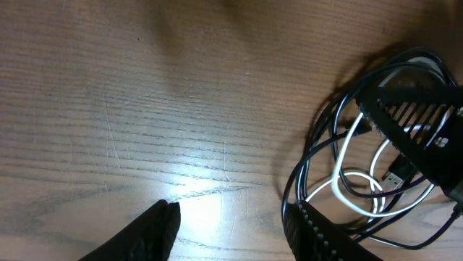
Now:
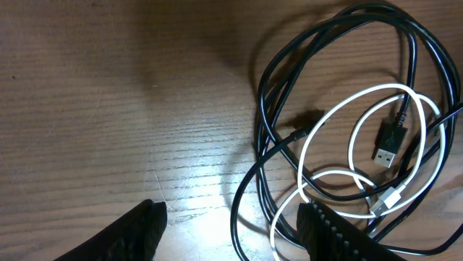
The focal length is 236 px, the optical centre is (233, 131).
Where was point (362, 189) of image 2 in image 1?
[373, 191]
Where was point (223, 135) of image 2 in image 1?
[286, 126]
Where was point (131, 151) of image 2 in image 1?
[212, 123]
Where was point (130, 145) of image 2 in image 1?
[213, 118]
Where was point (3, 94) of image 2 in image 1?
[125, 52]
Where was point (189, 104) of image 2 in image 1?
[269, 94]
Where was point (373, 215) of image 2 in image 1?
[374, 215]
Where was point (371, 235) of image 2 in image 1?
[368, 229]
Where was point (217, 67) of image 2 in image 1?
[299, 70]
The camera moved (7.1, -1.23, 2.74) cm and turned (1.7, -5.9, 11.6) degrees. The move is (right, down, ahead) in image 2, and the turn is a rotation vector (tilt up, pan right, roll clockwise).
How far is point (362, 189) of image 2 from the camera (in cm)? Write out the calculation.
Match in image 1: (373, 191)
Lens distortion: small
Without the rotation = (373, 191) rotated by (-1.7, 5.9, -11.6) degrees = (420, 169)
Shift in x = 420 - 362 = 58 px
Pixels from centre = 420 - 233 = 187 px
Depth = (focal length · move right - pixels from centre · move ahead) / shift = (236 · 7.1 - 187 · 2.74) / 58 = (1675.6 - 512.38) / 58 = 1163.22 / 58 = 20.1 cm
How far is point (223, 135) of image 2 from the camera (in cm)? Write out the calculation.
Match in image 1: (286, 126)
Lens distortion: small
Without the rotation = (286, 126) rotated by (-1.7, 5.9, -11.6) degrees = (311, 120)
Shift in x = 311 - 223 = 88 px
Pixels from centre = 311 - 233 = 78 px
Depth = (focal length · move right - pixels from centre · move ahead) / shift = (236 · 7.1 - 78 · 2.74) / 88 = (1675.6 - 213.72) / 88 = 1461.88 / 88 = 16.6 cm
